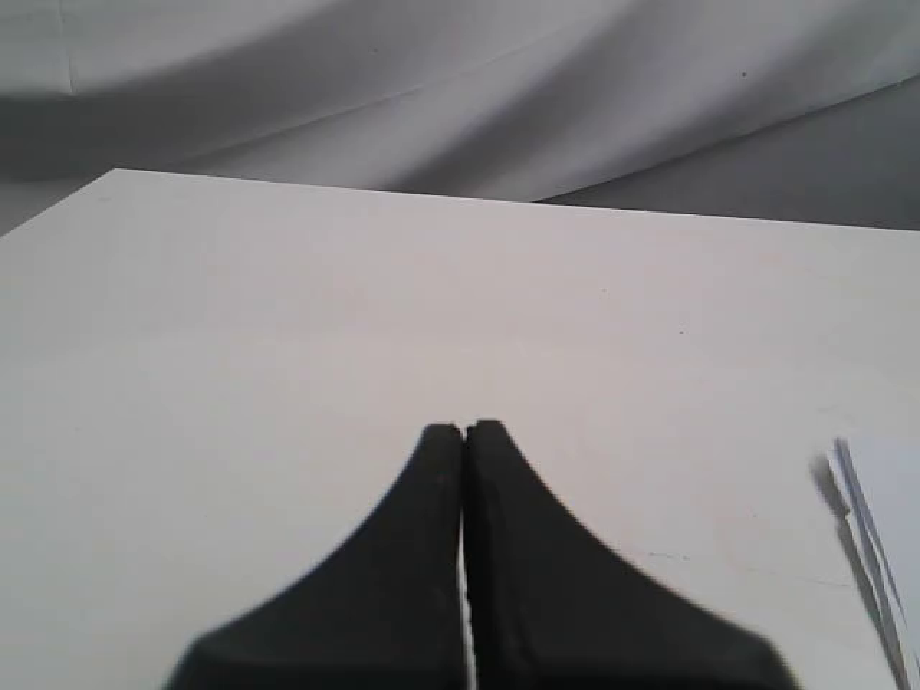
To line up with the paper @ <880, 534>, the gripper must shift right.
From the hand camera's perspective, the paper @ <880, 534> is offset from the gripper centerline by 141 mm down.
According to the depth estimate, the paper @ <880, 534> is 333 mm from the camera.
